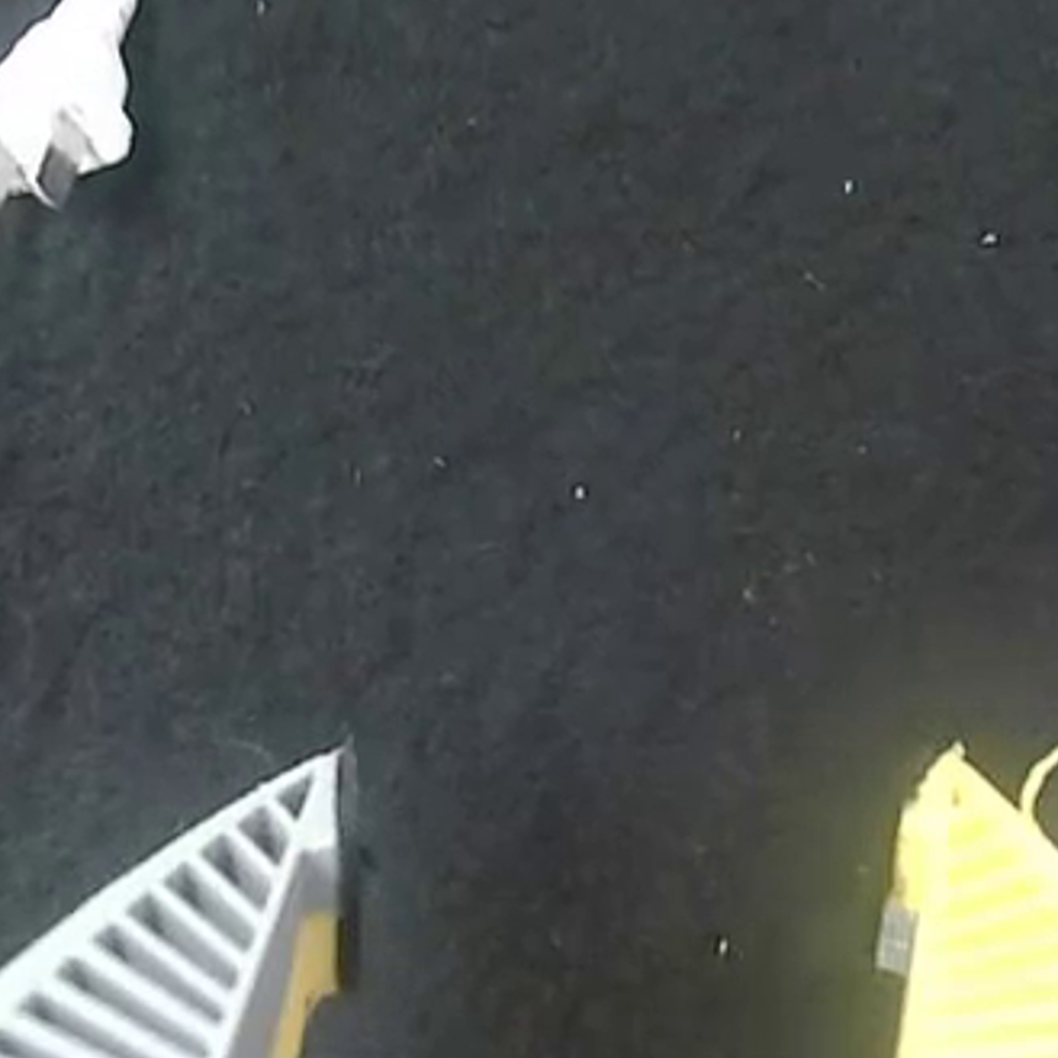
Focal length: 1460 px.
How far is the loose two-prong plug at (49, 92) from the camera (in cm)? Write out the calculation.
Physical size ≈ 2.2 cm
Edges: (7, 53), (119, 159)
Size in pixels = √((119 - 7)² + (159 - 53)²) = 154 px
Distance from the camera = focal length × physical size / size in pixels = 1460 × 2.2 / 154 = 20.9 cm
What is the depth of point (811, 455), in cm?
20.4
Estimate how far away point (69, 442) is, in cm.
19.6
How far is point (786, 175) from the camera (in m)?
0.227
